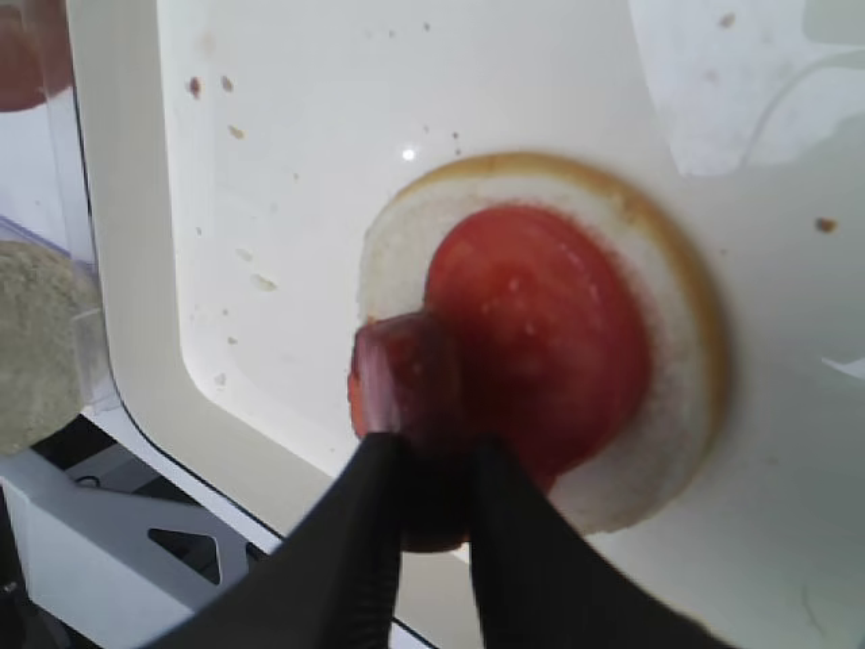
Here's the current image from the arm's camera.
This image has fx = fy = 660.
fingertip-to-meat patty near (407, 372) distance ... 2 cm.
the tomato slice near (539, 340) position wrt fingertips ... 2 cm right / 2 cm up / 2 cm forward.
